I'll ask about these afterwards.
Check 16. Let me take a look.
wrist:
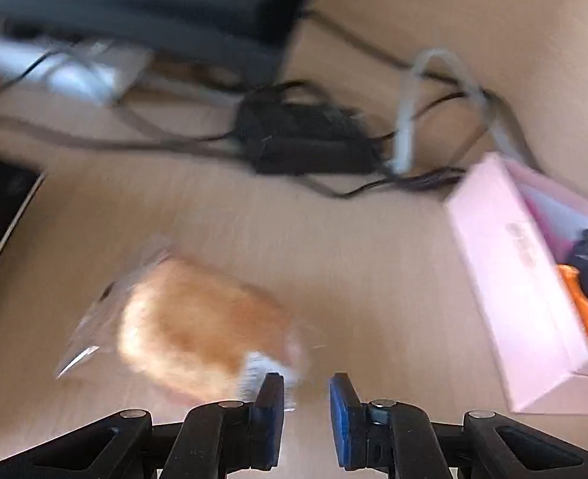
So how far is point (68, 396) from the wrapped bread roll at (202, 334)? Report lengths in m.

0.067

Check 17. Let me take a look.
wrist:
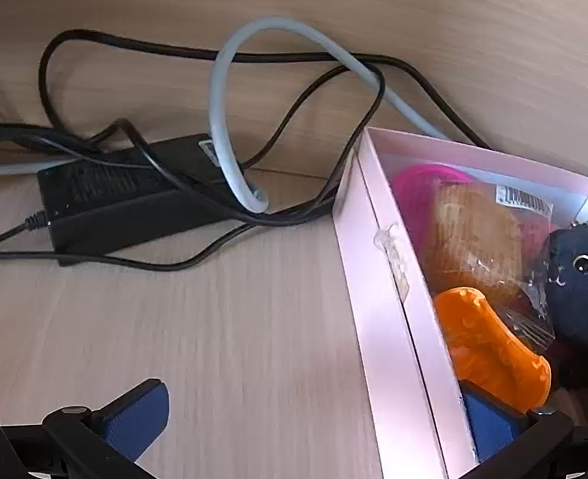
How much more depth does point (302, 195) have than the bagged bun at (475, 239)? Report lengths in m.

0.085

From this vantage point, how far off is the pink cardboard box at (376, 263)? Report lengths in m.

0.205

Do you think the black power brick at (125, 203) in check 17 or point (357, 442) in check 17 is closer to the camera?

point (357, 442) in check 17

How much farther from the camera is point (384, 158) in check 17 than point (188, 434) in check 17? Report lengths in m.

0.085

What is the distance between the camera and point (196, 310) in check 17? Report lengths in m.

0.210

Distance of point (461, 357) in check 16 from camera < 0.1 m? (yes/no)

No

